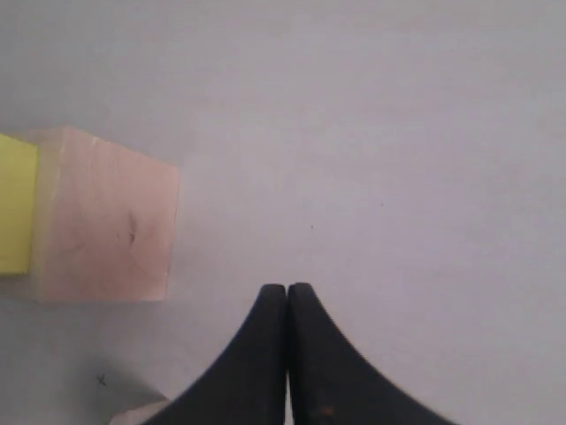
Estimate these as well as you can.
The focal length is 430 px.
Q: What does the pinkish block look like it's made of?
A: It seems to be made of wood, judging by the dark knot-like mark on its face.
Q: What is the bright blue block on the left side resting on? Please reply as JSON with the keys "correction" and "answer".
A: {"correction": "The bright block on the left is yellow, not blue.", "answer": "It seems to be on or against a pale, plain surface, beside a pinkish block."}
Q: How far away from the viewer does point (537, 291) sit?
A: 17.1 centimetres
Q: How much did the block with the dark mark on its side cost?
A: Can't tell from the photo.
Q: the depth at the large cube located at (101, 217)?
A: 22.0 centimetres
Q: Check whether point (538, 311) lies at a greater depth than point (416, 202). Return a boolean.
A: false
